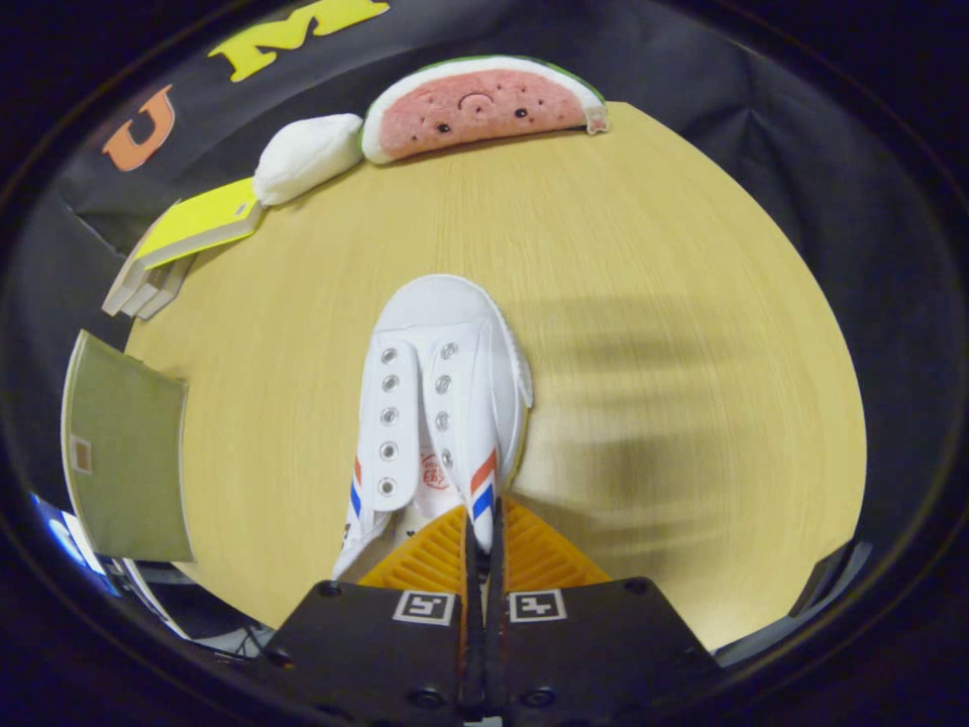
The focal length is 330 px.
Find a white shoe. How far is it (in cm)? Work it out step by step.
Position in the image: (447, 395)
Edge pixels: (359, 422), (520, 447)
Apparent span = √((520 - 359)² + (447 - 422)²) = 163 px
Physical span ≈ 7.5 cm
Depth = focal length × physical span / apparent span = 330 × 7.5 / 163 = 15.2 cm
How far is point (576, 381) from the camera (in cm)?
17.0
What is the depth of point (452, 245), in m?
0.226
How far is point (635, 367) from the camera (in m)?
0.165
